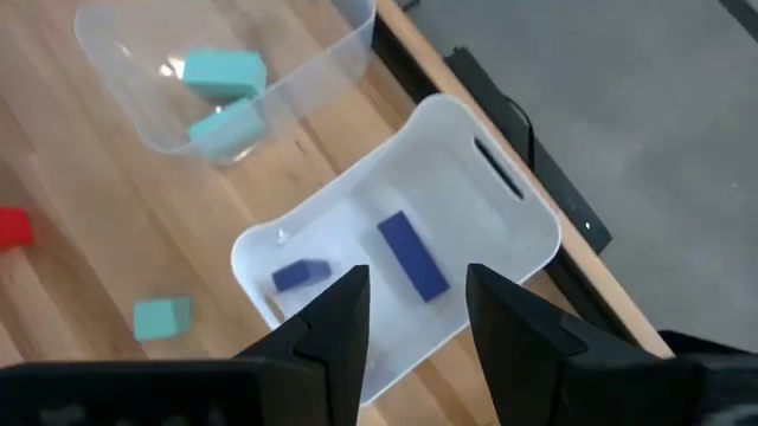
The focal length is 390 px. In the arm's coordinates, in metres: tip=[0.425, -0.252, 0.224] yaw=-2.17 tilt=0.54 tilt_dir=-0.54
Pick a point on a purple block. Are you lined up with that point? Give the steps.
Purple block: pixel (400, 237)
Where the gripper would land: (409, 282)
Offset right in the image ~ -0.007 m
Offset up in the image ~ 0.037 m
Image right, in the arm's axes = (cos(yaw), sin(yaw)) = (cos(-2.17), sin(-2.17)) = (-0.564, -0.826)
Image up, in the arm's axes = (-sin(yaw), cos(yaw)) = (0.826, -0.564)
Move = offset right * image right + offset up * image up = -0.007 * (-0.564, -0.826) + 0.037 * (0.826, -0.564) = (0.035, -0.015) m
New position = tip + move = (0.425, -0.252) + (0.035, -0.015) = (0.460, -0.267) m
Distance to move = sqrt(0.035**2 + (-0.015)**2) = 0.038 m
Lined up (within 0.02 m)? 0.038 >= 0.02, so no
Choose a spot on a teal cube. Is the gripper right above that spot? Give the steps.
Teal cube: pixel (161, 314)
Where the gripper would land: (409, 282)
Offset right in the image ~ -0.196 m
Offset up in the image ~ -0.026 m
Image right, in the arm's axes = (cos(yaw), sin(yaw)) = (cos(-2.17), sin(-2.17)) = (-0.564, -0.826)
Image up, in the arm's axes = (-sin(yaw), cos(yaw)) = (0.826, -0.564)
Move = offset right * image right + offset up * image up = -0.196 * (-0.564, -0.826) + (-0.026) * (0.826, -0.564) = (0.089, 0.177) m
New position = tip + move = (0.425, -0.252) + (0.089, 0.177) = (0.514, -0.075) m
Distance to move = sqrt(0.089**2 + 0.177**2) = 0.198 m
Lined up (within 0.02 m)? 0.198 >= 0.02, so no
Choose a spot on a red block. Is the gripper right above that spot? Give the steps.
Red block: pixel (14, 218)
Where the gripper would land: (409, 282)
Offset right in the image ~ -0.338 m
Offset up in the image ~ 0.053 m
Image right, in the arm's axes = (cos(yaw), sin(yaw)) = (cos(-2.17), sin(-2.17)) = (-0.564, -0.826)
Image up, in the arm's axes = (-sin(yaw), cos(yaw)) = (0.826, -0.564)
Move = offset right * image right + offset up * image up = -0.338 * (-0.564, -0.826) + 0.053 * (0.826, -0.564) = (0.234, 0.249) m
New position = tip + move = (0.425, -0.252) + (0.234, 0.249) = (0.659, -0.003) m
Distance to move = sqrt(0.234**2 + 0.249**2) = 0.342 m
Lined up (within 0.02 m)? 0.342 >= 0.02, so no
